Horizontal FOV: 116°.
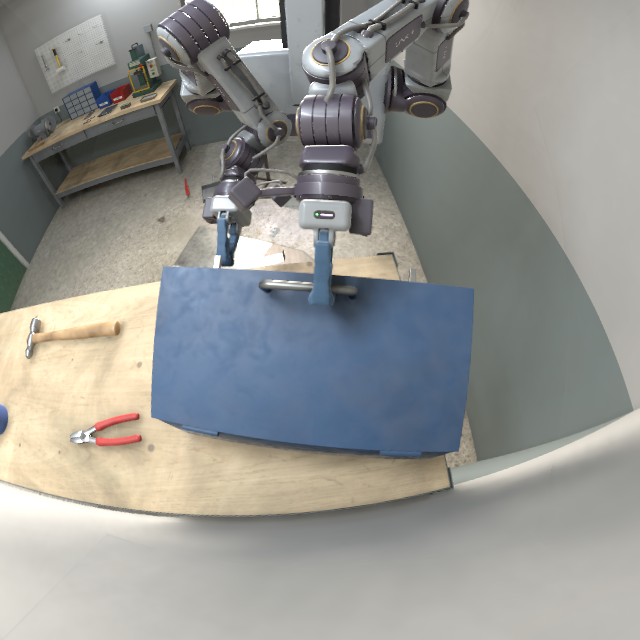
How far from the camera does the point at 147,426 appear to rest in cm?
48.0

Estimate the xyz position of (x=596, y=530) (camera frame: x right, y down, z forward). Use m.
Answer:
(0.113, 0.086, 0.072)

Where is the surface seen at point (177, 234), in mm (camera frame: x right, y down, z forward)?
(-1183, -710, 2376)

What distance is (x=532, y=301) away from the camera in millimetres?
1011

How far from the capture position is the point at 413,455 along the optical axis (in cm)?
34.4

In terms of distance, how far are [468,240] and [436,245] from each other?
0.41 meters

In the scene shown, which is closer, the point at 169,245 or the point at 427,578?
the point at 427,578

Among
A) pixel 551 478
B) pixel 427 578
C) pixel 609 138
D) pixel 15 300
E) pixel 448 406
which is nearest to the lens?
pixel 427 578

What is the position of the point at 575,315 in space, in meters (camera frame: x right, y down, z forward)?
(0.822, -0.014, 0.785)

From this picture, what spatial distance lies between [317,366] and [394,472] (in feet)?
0.77

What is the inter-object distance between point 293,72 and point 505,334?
4.156ft

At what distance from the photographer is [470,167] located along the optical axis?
1.28 meters

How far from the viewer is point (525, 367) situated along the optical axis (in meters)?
1.08

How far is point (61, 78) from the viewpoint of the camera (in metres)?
1.83

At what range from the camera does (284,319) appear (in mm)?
365

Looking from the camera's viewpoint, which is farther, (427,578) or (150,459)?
(150,459)

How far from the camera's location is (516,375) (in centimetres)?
114.9

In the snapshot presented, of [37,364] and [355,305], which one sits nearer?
[355,305]

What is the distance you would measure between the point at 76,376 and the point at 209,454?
0.35m

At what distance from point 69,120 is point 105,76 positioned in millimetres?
662

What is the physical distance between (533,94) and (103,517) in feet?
5.03

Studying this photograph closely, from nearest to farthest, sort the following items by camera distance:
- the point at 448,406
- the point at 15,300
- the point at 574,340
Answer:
the point at 448,406 < the point at 574,340 < the point at 15,300

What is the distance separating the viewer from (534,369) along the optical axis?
3.357 feet
